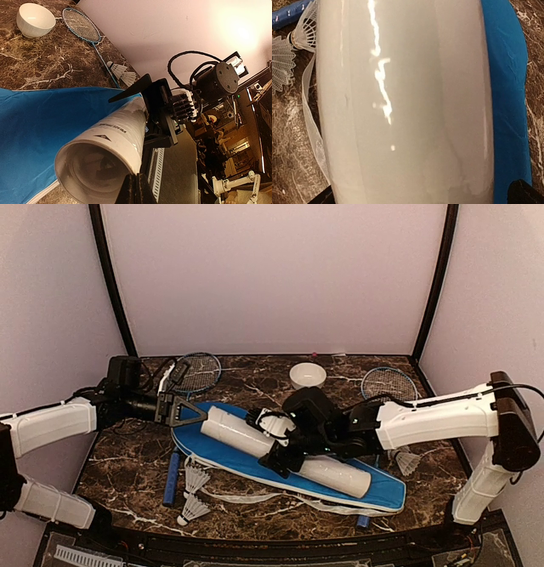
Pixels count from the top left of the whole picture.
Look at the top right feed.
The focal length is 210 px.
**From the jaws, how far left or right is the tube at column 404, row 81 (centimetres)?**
left by 0.7

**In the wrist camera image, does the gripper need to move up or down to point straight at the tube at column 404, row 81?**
up

